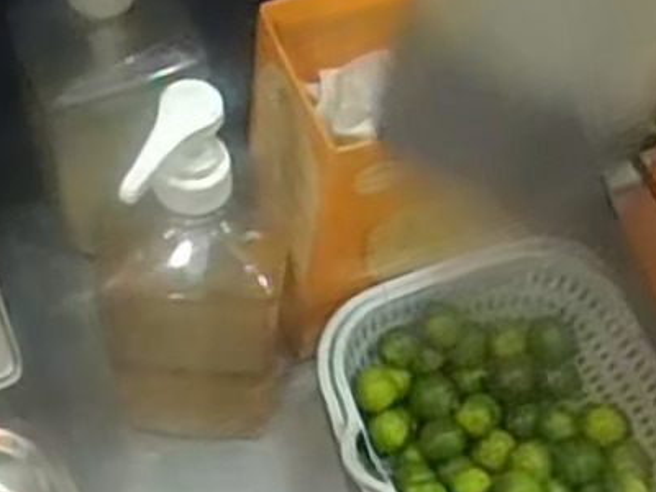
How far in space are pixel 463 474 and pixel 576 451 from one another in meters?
0.070

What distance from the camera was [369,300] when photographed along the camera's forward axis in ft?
2.392

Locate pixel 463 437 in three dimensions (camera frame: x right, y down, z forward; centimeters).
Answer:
(8.0, 11.6, 72.3)

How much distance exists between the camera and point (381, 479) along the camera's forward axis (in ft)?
2.219

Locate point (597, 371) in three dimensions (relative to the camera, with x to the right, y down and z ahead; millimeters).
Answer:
(170, 81, 778)

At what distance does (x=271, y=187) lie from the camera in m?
0.738

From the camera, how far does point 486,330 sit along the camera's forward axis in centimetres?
76.9

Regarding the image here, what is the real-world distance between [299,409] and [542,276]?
6.89 inches

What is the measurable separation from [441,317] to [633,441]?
139 mm

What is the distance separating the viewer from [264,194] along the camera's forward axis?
0.751m

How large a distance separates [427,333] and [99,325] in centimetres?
20.4

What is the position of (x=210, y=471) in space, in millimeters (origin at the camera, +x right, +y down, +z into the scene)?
(-75, 144, 746)

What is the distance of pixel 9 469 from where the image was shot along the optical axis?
633 millimetres

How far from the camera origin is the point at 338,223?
691 millimetres

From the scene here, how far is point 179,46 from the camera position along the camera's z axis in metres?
0.744

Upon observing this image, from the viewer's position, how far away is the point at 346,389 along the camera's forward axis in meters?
0.701
